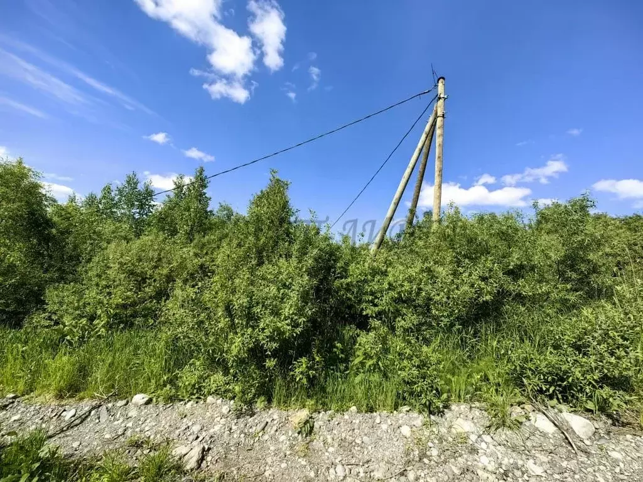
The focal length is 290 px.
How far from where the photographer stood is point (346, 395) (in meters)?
3.13

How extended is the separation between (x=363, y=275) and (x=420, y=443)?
202 cm

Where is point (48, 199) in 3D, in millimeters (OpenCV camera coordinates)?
(-5745, -866, 6062)

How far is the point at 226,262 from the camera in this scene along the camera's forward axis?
14.2 feet

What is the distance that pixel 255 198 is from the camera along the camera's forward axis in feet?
17.3

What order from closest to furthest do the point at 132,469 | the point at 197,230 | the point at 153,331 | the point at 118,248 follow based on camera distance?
the point at 132,469, the point at 153,331, the point at 118,248, the point at 197,230

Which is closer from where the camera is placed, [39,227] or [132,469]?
[132,469]

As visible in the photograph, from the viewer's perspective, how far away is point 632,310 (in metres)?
3.02

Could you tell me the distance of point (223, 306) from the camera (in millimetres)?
3322

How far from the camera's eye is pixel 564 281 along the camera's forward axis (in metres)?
4.68

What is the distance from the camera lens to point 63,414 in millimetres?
3146

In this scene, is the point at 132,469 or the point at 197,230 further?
the point at 197,230

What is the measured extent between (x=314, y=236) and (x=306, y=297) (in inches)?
46.9

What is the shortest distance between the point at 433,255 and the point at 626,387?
2382mm

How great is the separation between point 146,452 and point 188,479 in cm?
56

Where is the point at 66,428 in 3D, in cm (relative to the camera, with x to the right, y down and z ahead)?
(-260, 192, 294)

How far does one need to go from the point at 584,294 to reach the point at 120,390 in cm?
679

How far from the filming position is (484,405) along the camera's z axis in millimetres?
2822

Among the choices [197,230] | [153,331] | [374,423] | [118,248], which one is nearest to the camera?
[374,423]

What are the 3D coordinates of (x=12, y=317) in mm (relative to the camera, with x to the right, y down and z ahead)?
(-5451, 1356, 5074)

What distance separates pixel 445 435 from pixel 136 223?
1176 centimetres

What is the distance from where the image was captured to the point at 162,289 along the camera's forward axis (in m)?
5.12

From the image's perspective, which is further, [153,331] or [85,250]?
[85,250]
